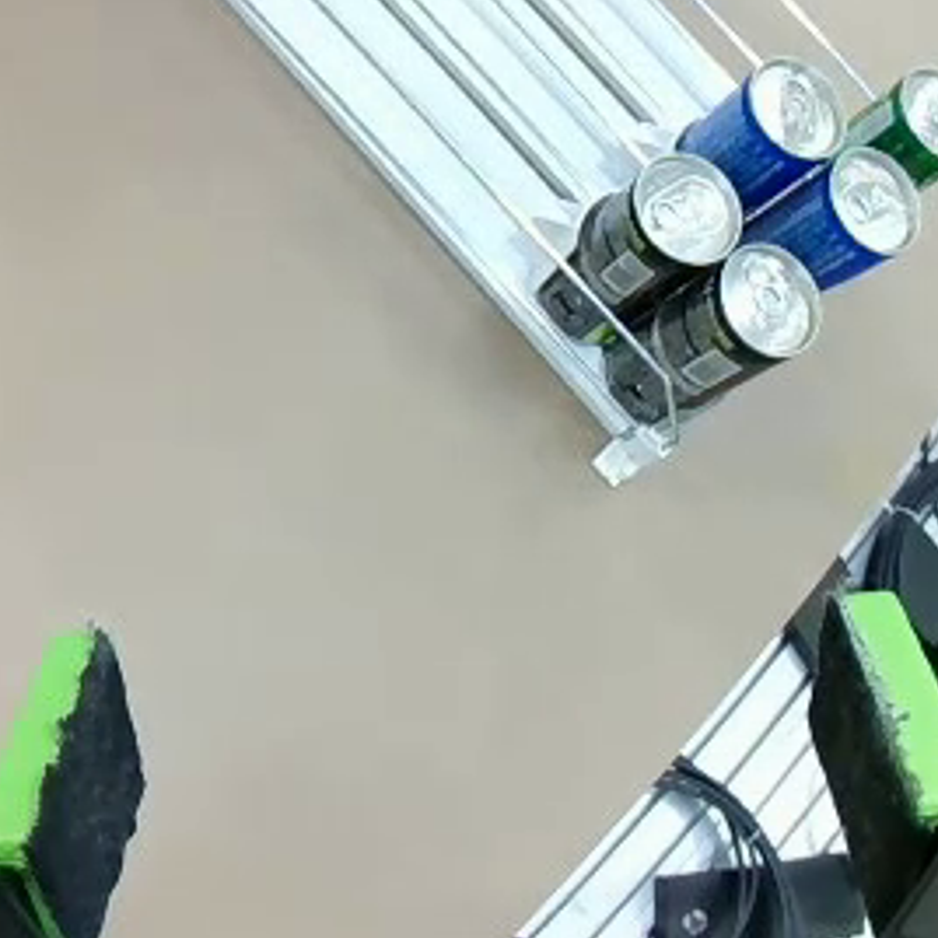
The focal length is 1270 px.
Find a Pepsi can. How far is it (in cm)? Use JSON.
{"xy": [848, 218], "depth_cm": 53.7}
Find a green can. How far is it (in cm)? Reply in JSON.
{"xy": [925, 124], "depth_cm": 56.9}
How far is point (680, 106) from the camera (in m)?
0.701
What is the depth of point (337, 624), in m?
0.555
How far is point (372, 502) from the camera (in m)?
0.580
